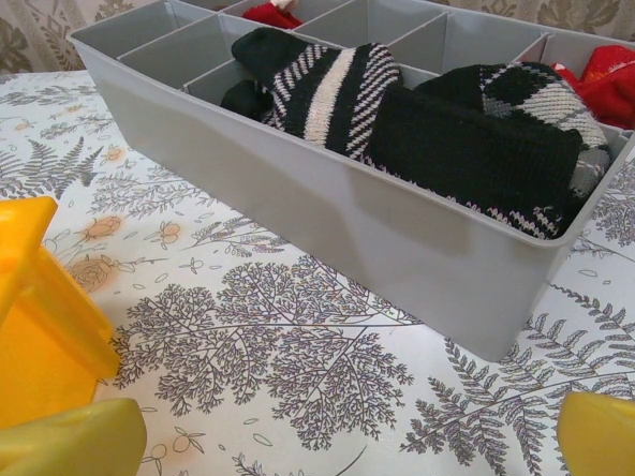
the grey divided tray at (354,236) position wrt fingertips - 0.003 meters right, 0.001 meters up, 0.103 meters forward.
